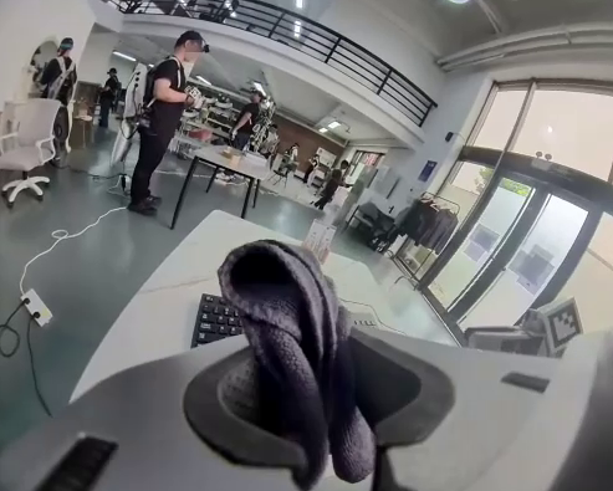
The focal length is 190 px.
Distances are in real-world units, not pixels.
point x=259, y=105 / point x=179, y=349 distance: 3.69 metres
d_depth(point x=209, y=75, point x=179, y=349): 3.13 metres
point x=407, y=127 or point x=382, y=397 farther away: point x=407, y=127
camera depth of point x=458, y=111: 2.57 metres
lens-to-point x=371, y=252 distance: 3.47 metres
